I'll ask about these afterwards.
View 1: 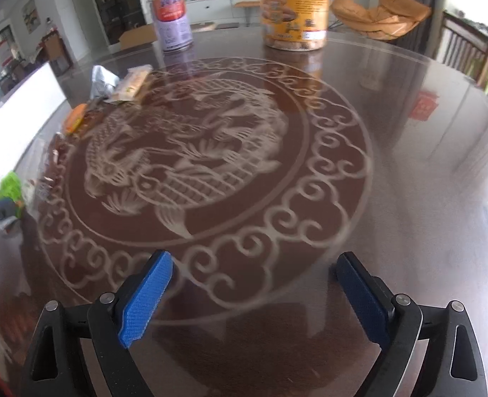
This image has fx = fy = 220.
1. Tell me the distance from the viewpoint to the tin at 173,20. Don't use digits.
Two hundred seventy-five millimetres
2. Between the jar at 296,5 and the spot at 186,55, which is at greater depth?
The spot at 186,55
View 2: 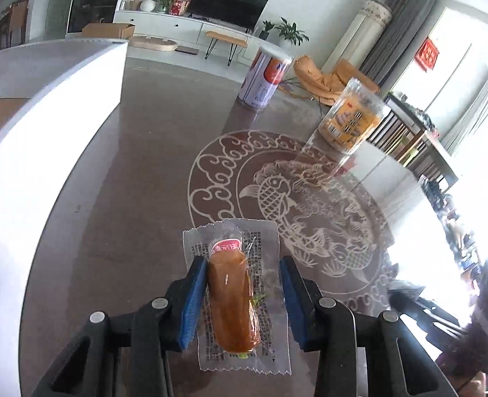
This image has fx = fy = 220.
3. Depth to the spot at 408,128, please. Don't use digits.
One thousand six hundred eighty-five millimetres
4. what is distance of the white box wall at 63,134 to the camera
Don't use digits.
One hundred forty-four millimetres
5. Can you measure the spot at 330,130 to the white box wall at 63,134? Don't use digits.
Four hundred seventy-four millimetres
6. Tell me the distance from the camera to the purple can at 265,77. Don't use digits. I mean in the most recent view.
Three hundred fifty-seven millimetres
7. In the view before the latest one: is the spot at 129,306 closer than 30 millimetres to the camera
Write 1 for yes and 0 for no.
0
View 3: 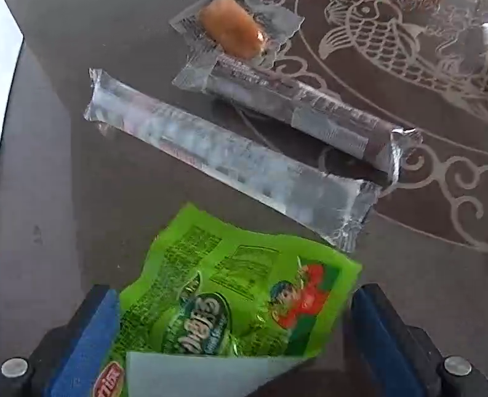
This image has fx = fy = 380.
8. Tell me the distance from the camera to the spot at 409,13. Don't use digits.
Two hundred nineteen millimetres
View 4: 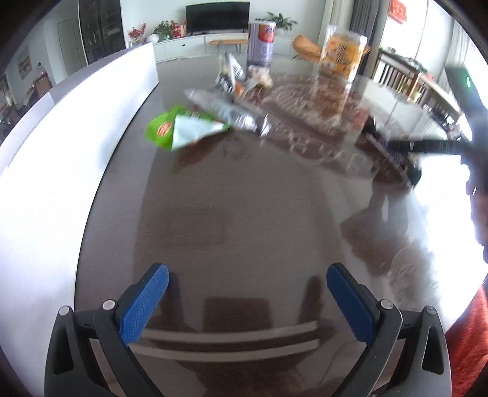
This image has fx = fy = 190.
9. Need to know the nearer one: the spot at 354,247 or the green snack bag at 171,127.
The spot at 354,247
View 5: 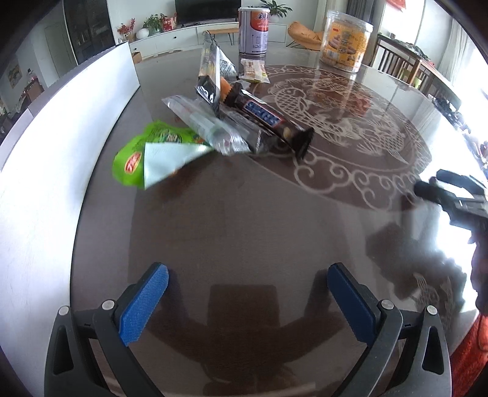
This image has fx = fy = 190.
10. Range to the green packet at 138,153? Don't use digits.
One hundred twenty-one millimetres
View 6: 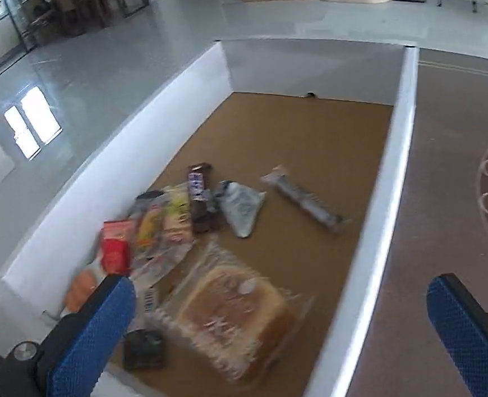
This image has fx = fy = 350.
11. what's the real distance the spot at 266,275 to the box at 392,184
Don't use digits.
One hundred forty-four millimetres
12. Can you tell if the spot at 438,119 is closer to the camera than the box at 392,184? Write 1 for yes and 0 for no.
0
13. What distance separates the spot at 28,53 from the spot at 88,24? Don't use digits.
One thousand one hundred sixty-six millimetres
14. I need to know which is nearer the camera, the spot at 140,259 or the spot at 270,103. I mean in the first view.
The spot at 140,259
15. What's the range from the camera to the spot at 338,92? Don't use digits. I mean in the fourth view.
Three hundred eighteen millimetres
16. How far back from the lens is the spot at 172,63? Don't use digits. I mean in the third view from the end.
Four hundred four millimetres
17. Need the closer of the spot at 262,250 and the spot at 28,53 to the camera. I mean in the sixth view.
The spot at 262,250
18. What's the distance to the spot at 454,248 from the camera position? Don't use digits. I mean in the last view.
Two hundred eighty-nine millimetres
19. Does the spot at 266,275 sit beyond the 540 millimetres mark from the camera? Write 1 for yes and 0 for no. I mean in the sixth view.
0
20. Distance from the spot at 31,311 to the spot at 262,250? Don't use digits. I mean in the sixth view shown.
Two hundred nineteen millimetres
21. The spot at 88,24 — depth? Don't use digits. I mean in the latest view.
Three thousand six hundred forty-one millimetres
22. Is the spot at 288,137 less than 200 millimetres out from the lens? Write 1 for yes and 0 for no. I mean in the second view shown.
0
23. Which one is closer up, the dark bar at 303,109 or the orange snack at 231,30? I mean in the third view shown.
The dark bar
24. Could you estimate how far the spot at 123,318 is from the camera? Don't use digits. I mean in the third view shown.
One hundred twenty-one millimetres
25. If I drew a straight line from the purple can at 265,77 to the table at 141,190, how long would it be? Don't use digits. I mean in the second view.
Three hundred one millimetres
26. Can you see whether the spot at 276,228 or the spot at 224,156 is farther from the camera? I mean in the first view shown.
The spot at 224,156
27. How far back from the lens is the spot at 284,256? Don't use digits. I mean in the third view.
One hundred twenty-four millimetres
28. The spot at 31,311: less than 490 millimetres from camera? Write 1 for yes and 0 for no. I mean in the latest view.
1
